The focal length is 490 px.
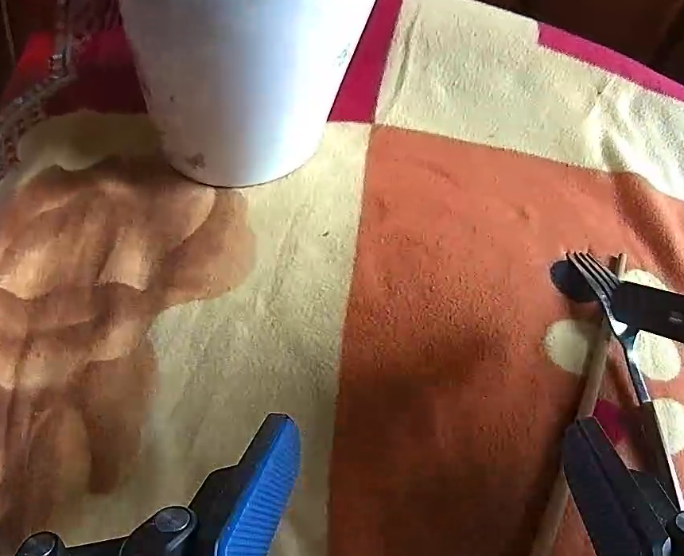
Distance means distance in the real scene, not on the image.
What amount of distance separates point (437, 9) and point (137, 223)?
0.732ft

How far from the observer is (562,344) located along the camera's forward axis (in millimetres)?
221

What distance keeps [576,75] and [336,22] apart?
0.691 ft

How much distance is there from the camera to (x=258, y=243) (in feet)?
0.739

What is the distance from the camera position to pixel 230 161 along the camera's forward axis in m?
0.224

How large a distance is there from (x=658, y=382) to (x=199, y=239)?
24.5 centimetres

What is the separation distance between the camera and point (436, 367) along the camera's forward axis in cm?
20.5

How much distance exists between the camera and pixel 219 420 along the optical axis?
0.585 feet

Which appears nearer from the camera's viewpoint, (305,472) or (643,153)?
(305,472)

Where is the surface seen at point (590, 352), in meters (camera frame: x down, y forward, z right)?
(0.037, 0.221, 0.124)

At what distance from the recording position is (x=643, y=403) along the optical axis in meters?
0.206

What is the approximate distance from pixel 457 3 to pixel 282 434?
11.50 inches

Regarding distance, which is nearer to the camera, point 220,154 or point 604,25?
point 220,154

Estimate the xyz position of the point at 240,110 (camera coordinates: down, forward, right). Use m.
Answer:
(-0.069, 0.194, -0.044)

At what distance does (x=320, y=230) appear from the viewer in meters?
0.235

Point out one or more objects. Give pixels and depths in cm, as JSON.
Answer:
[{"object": "white utensil cup", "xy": [246, 60], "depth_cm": 16.9}]

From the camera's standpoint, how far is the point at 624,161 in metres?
0.293
